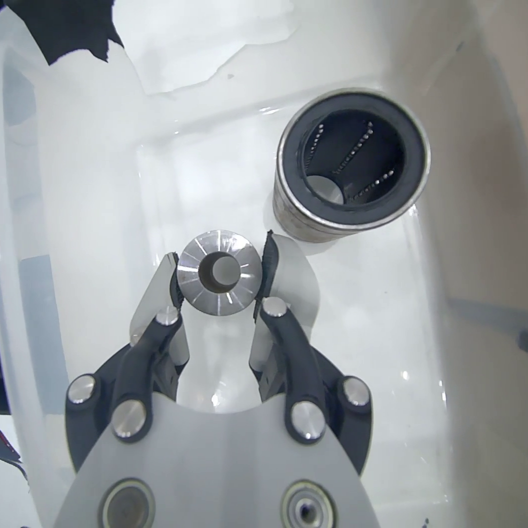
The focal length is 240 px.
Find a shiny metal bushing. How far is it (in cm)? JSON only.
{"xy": [354, 154], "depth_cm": 10.4}
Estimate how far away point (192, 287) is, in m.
0.107
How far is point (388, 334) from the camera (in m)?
0.140
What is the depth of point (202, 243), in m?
0.111
